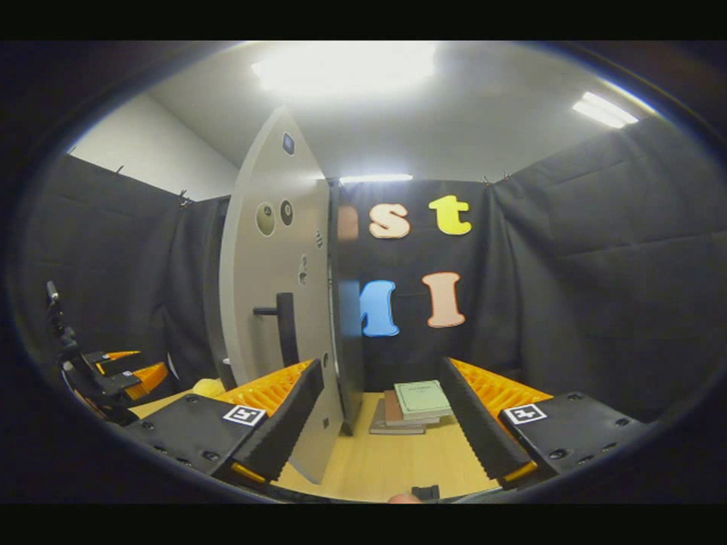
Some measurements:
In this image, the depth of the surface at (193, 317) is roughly 86.5 centimeters.
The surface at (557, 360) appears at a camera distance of 63.0 centimeters.
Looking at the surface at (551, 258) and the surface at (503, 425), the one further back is the surface at (551, 258).
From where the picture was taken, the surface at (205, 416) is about 6.6 centimeters away.
